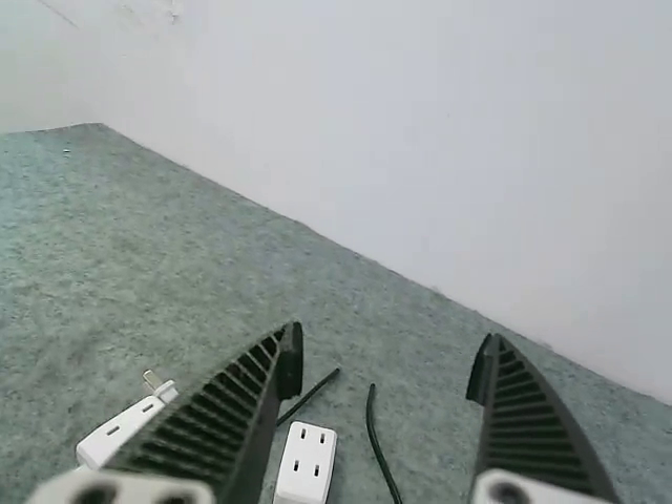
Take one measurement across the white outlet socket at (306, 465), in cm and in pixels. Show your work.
True span: about 2.9 cm
Edge pixels: (281, 461), (332, 470)
Apparent span = sqrt((332 - 281)^2 + (470 - 461)^2) = 52 px
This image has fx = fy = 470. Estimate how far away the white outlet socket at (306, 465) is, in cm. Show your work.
Distance = focal length * true span / apparent span = 470 * 2.9 / 52 = 26.2 cm
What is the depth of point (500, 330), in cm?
48.8
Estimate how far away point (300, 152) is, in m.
0.564
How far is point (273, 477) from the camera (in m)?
0.280
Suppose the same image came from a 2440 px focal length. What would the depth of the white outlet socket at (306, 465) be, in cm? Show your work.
Distance = focal length * true span / apparent span = 2440 * 2.9 / 52 = 136.1 cm
